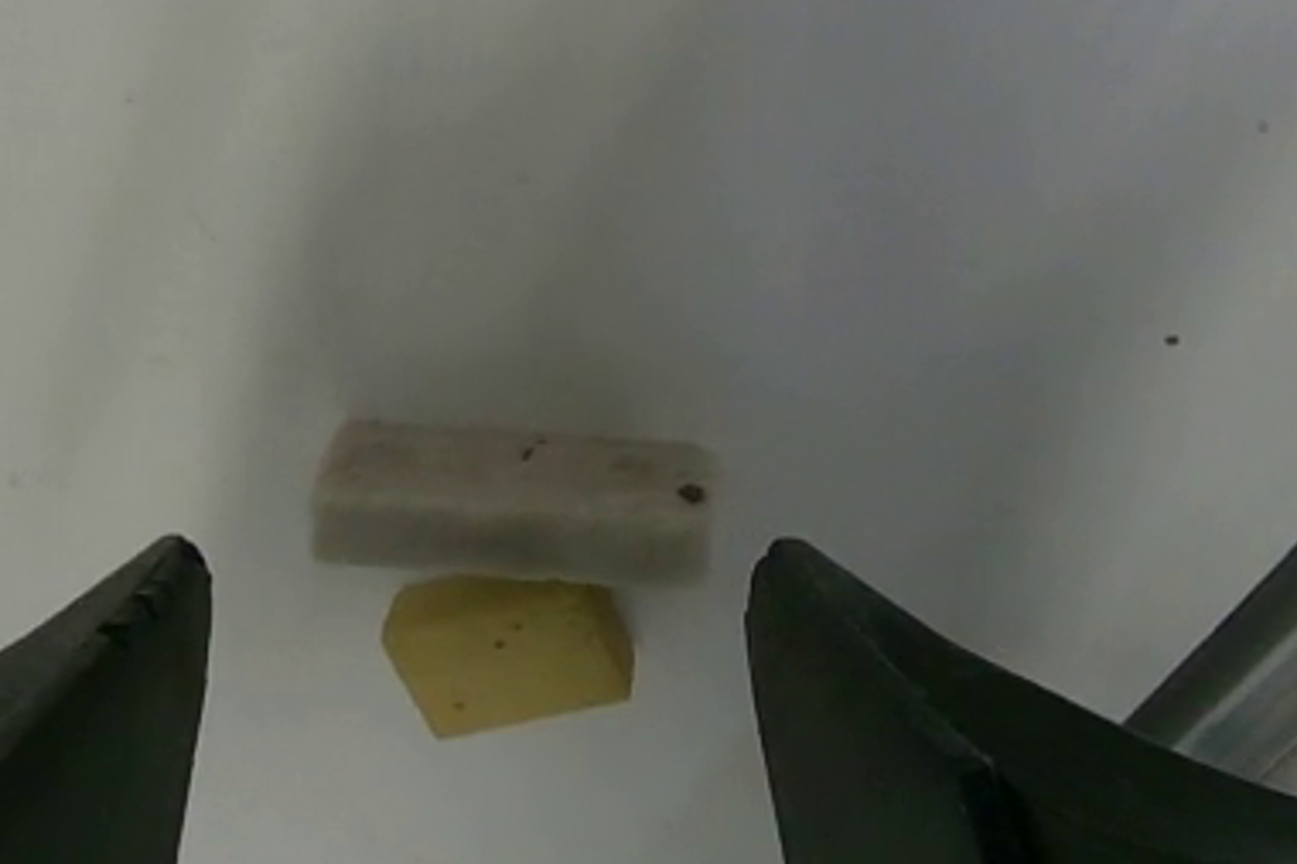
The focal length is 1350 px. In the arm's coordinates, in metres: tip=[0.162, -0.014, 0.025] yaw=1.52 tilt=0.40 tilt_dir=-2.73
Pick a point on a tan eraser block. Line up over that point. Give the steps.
Tan eraser block: pixel (489, 650)
Where the gripper would land: (531, 394)
Error right in the picture ≈ -0.004 m
Error up in the picture ≈ -0.037 m
Picture right, in the arm's axes = (cos(yaw), sin(yaw)) = (cos(1.52), sin(1.52)) = (0.051, 0.999)
Picture up, in the arm's axes = (-sin(yaw), cos(yaw)) = (-0.999, 0.051)
Move = error right × picture right + error up × picture up = -0.004 × (0.051, 0.999) + (-0.037) × (-0.999, 0.051) = (0.037, -0.006) m
Target = tip + move = (0.162, -0.014) + (0.037, -0.006) = (0.199, -0.020) m
Length of the move = √(0.037² + (-0.006)²) = 0.037 m
Lined up to begin with (within 0.02 m)? 0.037 ≥ 0.02, so no
